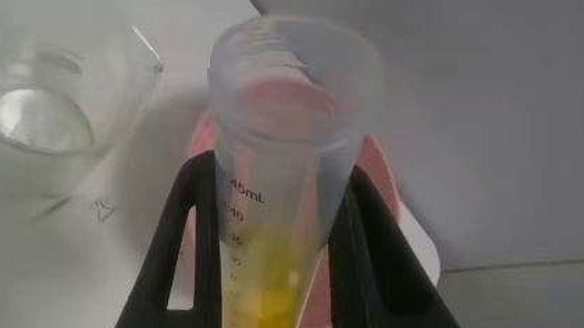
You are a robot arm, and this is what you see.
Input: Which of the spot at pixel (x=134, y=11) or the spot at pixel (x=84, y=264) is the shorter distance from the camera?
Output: the spot at pixel (x=84, y=264)
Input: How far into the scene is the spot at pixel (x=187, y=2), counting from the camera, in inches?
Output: roughly 13.5 in
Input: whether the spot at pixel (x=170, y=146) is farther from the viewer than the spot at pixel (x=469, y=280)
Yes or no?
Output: no
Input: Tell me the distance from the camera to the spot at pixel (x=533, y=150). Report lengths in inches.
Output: roughly 12.7 in
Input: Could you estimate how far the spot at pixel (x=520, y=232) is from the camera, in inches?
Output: roughly 14.5 in
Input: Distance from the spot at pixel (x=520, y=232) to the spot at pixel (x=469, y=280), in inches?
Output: roughly 3.3 in
